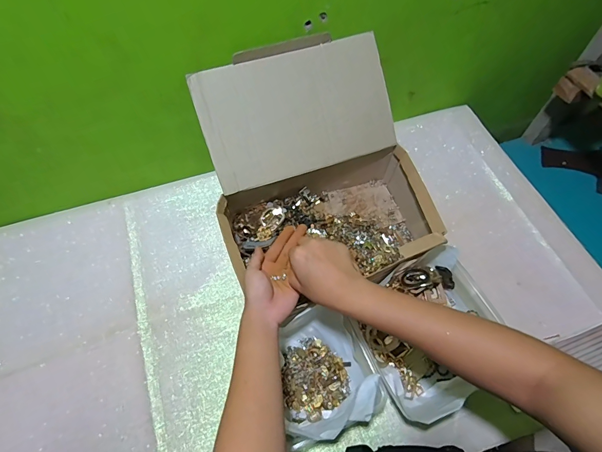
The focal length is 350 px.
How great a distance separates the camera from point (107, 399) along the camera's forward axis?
20.44 inches

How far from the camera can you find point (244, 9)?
0.50 metres

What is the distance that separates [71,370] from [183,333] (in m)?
0.17

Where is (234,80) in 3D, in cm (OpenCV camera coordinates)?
(-10.5, -23.0, 55.1)

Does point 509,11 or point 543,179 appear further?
point 543,179

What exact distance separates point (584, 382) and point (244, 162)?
49.2 cm

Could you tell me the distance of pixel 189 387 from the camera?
52.7cm

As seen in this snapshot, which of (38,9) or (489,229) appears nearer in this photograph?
(38,9)

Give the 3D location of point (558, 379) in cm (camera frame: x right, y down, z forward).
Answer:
(22.1, 13.1, 29.9)

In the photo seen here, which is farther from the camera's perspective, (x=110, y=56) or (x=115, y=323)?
(x=115, y=323)

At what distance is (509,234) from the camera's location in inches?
25.62

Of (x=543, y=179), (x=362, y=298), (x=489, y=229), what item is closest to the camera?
(x=362, y=298)

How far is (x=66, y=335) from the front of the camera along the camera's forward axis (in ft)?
1.88

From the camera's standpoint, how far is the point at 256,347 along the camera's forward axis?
40.3cm

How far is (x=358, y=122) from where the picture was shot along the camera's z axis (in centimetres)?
61.0

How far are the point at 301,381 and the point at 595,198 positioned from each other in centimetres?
84.2

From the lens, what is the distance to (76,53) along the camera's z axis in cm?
47.0

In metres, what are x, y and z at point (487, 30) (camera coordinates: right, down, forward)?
(0.420, -0.442, 0.788)

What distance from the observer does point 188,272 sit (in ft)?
2.03

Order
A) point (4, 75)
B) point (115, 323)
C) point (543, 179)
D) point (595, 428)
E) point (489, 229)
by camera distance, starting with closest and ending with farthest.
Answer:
1. point (595, 428)
2. point (4, 75)
3. point (115, 323)
4. point (489, 229)
5. point (543, 179)

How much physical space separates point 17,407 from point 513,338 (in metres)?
0.67

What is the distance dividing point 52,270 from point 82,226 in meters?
0.10

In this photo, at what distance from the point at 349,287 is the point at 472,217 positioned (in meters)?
0.40
